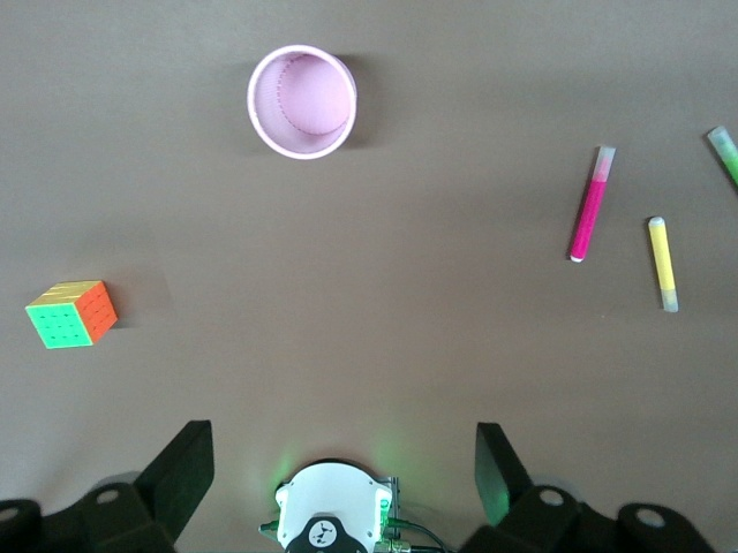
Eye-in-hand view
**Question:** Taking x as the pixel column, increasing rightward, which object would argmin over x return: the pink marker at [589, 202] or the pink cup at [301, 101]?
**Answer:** The pink cup.

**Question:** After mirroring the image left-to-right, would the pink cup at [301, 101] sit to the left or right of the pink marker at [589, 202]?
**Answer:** Right.

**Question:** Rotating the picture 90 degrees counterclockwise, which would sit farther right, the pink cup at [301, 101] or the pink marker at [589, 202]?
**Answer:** The pink marker.

